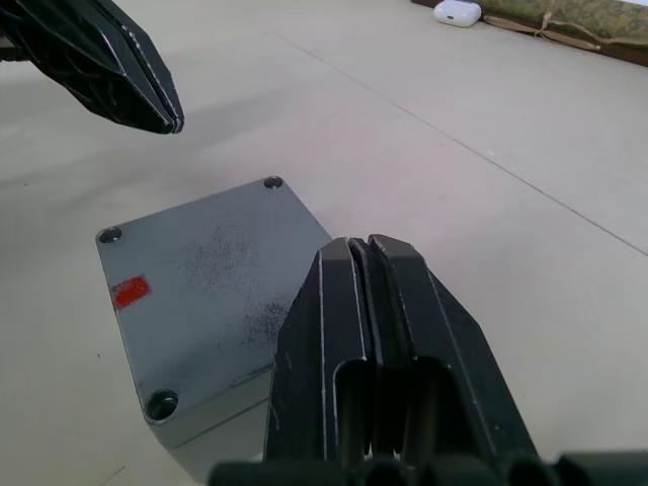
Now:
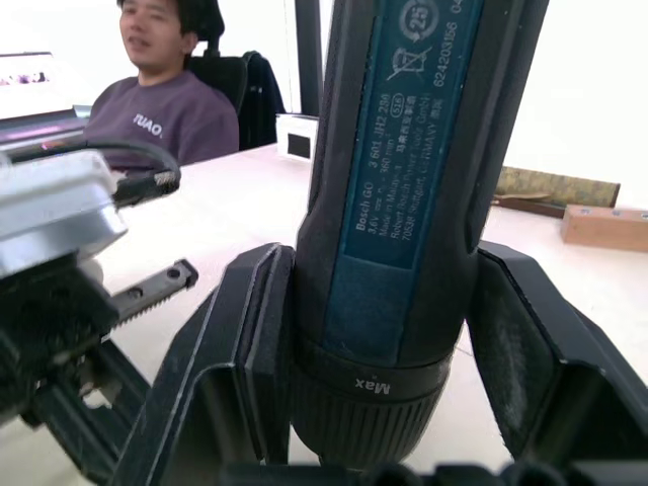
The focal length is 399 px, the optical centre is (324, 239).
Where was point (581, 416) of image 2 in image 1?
on the gripper
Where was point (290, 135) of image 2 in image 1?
out of view
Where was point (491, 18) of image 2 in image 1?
out of view
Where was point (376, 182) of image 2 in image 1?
out of view
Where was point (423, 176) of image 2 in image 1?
out of view
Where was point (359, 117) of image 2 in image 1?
out of view
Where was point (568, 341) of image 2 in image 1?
on the gripper
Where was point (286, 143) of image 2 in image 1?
out of view
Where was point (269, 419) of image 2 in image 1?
on the gripper
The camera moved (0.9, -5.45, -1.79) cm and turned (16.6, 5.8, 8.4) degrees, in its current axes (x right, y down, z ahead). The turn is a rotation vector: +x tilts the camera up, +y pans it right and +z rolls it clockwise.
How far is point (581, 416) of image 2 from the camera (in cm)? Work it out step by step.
Same point in image 1: it moves with the camera, so can't triangulate
Depth ~ 5.8 cm
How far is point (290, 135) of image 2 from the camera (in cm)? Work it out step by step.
Same point in image 1: out of view, so can't triangulate
Depth ~ 69.8 cm
